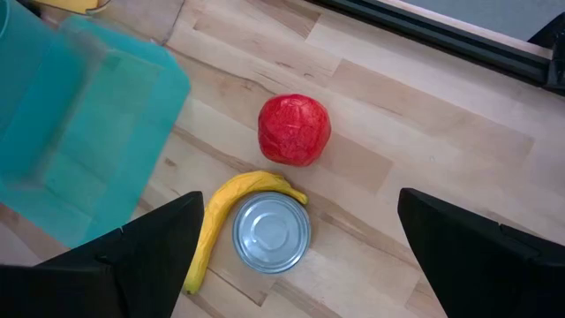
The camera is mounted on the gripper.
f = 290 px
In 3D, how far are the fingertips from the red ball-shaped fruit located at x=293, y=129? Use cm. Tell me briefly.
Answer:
About 17.4 centimetres straight-line.
